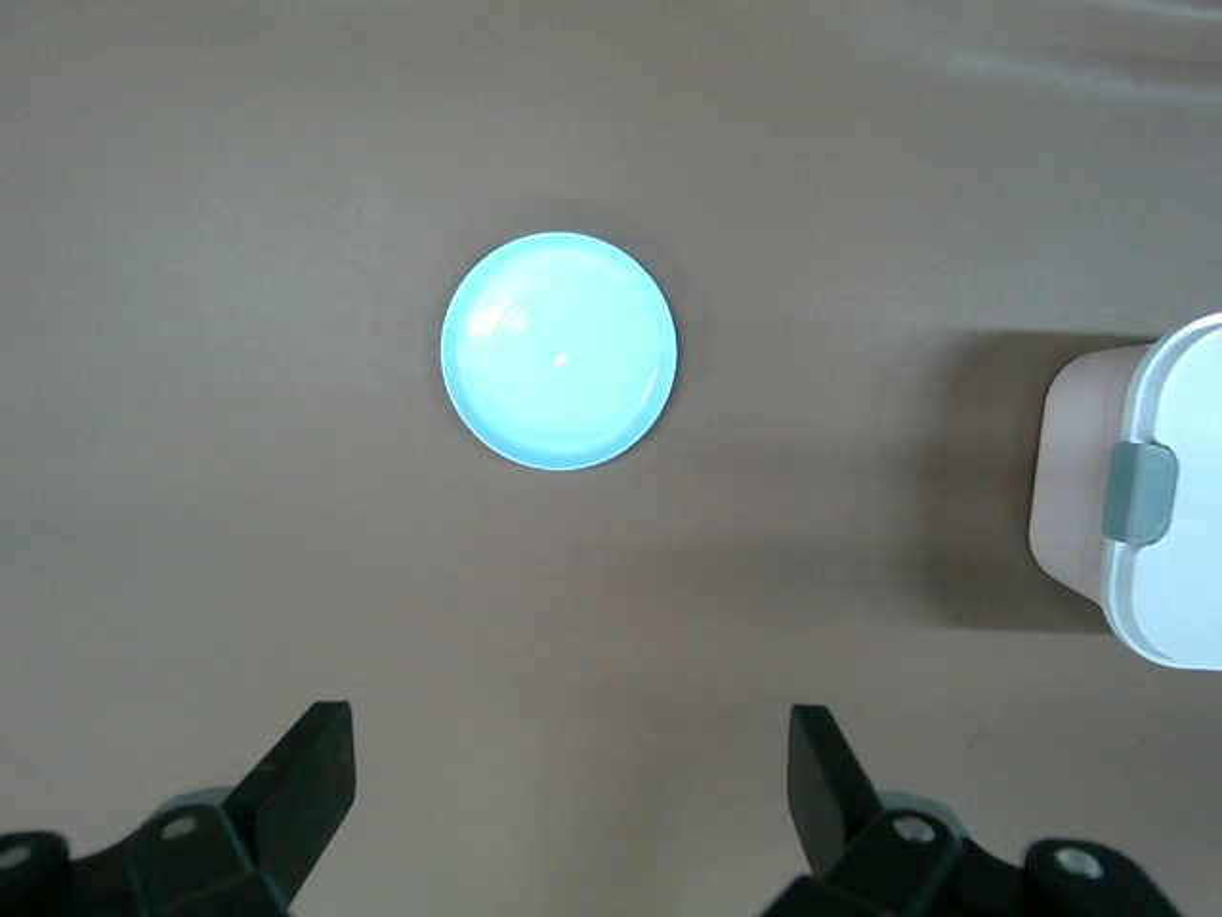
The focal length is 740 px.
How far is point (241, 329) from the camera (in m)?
0.588
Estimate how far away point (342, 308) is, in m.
0.589
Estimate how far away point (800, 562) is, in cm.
63.1
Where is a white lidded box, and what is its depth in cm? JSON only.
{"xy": [1146, 507], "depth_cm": 47.2}
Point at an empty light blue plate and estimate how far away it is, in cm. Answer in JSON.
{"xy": [558, 350], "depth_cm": 59.2}
